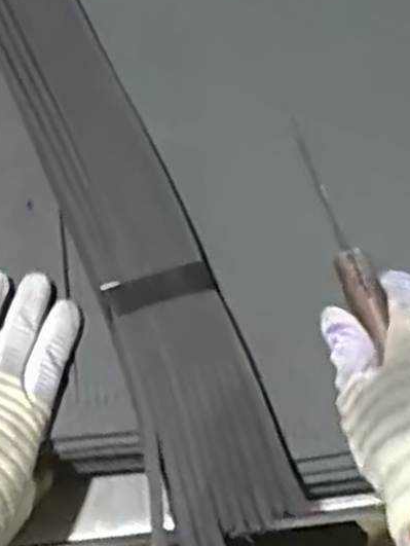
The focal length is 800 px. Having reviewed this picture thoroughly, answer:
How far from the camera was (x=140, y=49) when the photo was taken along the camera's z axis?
78.4 cm

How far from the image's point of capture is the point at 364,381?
393 millimetres

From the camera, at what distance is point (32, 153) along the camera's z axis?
50.4 centimetres

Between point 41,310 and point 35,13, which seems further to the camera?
point 35,13

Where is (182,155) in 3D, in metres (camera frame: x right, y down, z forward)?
(-0.024, -0.121, 0.820)

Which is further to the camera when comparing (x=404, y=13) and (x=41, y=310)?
(x=404, y=13)

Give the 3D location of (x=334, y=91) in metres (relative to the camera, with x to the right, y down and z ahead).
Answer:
(0.129, -0.183, 0.810)

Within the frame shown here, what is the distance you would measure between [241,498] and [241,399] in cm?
4.9

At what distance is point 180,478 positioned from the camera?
412mm

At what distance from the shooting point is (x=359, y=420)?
1.274ft

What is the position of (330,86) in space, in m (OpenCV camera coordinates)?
(0.125, -0.188, 0.810)

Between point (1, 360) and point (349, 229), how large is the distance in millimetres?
471

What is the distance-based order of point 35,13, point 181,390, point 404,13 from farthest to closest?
point 404,13 > point 35,13 > point 181,390

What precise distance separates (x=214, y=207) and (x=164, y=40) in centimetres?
17.8

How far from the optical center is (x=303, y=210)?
825 mm

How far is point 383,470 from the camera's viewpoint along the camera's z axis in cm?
37.0

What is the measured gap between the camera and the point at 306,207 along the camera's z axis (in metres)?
0.82

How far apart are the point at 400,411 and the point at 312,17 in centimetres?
53.1

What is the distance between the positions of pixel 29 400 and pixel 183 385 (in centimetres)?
8.2

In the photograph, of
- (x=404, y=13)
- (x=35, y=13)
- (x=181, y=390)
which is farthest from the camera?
(x=404, y=13)

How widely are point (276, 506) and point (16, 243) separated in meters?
0.21

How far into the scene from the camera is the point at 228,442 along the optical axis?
422 millimetres
